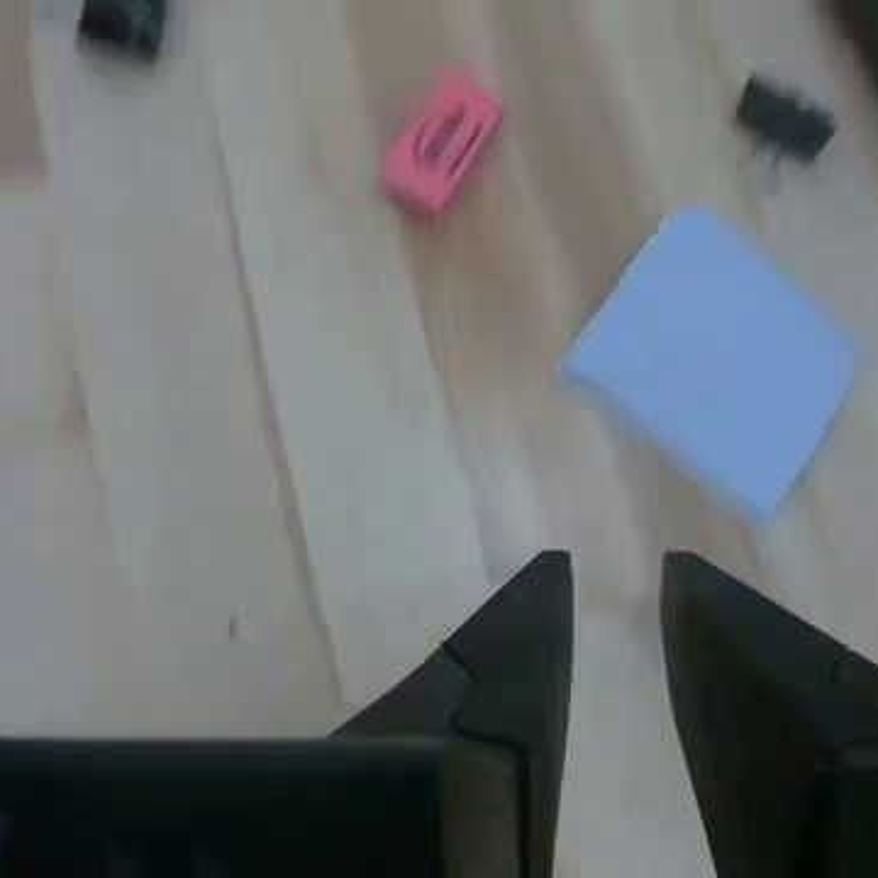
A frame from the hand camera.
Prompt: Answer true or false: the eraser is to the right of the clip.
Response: false

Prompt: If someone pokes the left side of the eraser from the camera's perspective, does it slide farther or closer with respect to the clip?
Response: closer

